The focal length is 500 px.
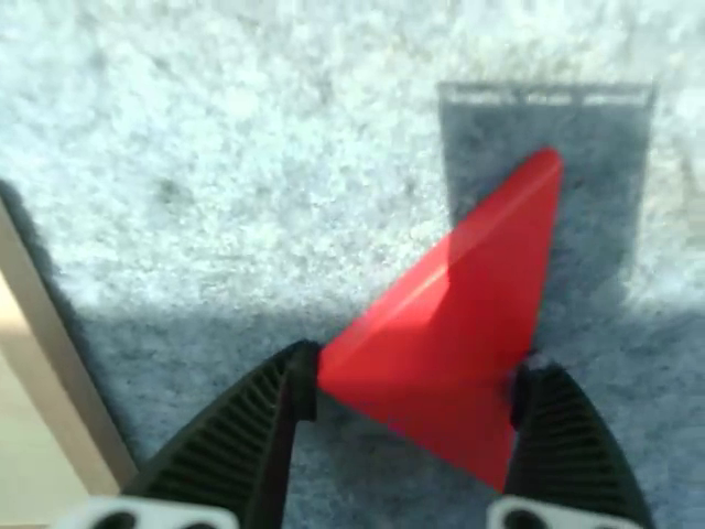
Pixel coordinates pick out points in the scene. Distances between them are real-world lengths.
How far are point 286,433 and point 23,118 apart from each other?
0.250ft

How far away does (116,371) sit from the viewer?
122 mm

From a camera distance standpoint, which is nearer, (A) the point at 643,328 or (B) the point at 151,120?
(B) the point at 151,120

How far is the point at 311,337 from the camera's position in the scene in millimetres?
116

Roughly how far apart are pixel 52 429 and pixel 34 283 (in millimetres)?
39

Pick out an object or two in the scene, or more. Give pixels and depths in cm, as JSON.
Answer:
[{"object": "square wooden tray", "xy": [69, 369], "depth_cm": 11.4}, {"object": "red triangle", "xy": [474, 299], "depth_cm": 9.8}]

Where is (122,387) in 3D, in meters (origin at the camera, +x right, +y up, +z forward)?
(-0.060, -0.031, 0.124)

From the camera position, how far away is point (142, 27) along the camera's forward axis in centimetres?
8.1

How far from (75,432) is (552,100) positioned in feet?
0.418

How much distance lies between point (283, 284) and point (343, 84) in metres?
0.044

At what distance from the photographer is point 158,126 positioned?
0.295 feet

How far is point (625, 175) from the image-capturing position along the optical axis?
0.311 ft

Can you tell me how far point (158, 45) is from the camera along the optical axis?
0.083 metres

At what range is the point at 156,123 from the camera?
0.295ft

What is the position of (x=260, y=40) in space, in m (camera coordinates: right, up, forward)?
(-0.017, 0.037, 0.082)

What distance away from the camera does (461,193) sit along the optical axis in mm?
97

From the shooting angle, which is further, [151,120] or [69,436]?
[69,436]
